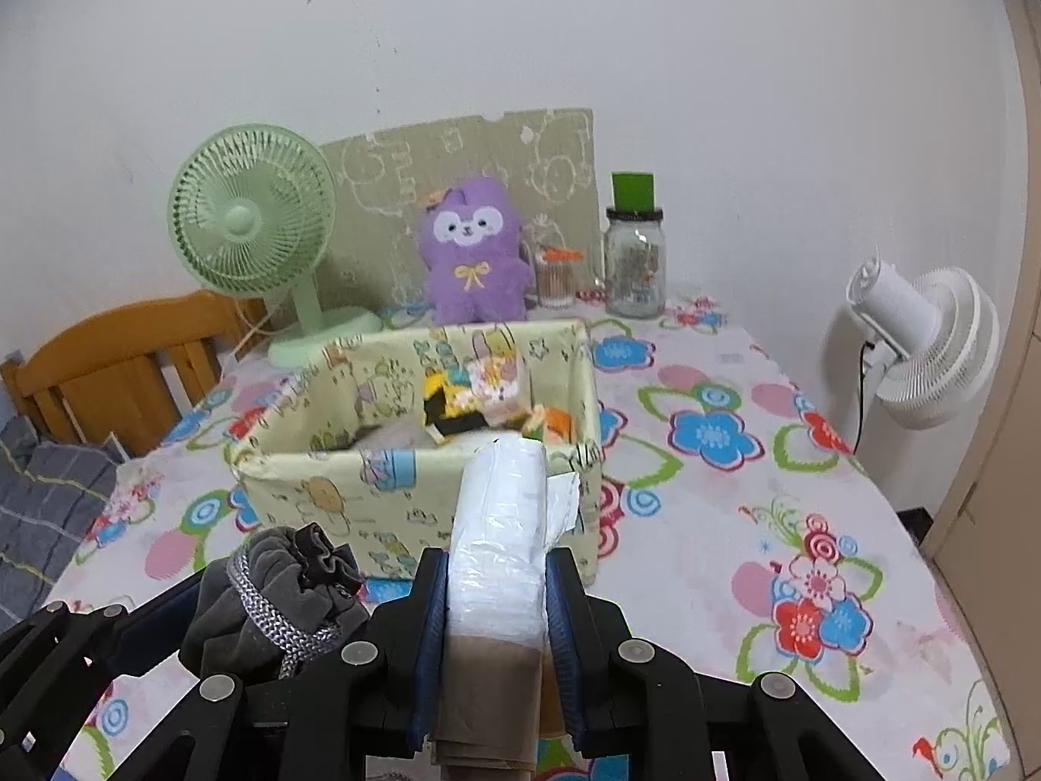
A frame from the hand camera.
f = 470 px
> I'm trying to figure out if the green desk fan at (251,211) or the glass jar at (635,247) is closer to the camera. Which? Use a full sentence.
Of the green desk fan at (251,211) and the glass jar at (635,247), the camera is closer to the green desk fan.
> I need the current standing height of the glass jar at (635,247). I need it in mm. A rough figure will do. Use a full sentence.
As it sits, the glass jar at (635,247) is 132 mm tall.
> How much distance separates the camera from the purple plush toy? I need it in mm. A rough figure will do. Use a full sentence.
As far as I can tell, the purple plush toy is 549 mm from the camera.
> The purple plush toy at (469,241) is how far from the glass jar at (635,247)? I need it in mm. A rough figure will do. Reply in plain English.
Straight-line distance, the glass jar at (635,247) to the purple plush toy at (469,241): 205 mm.
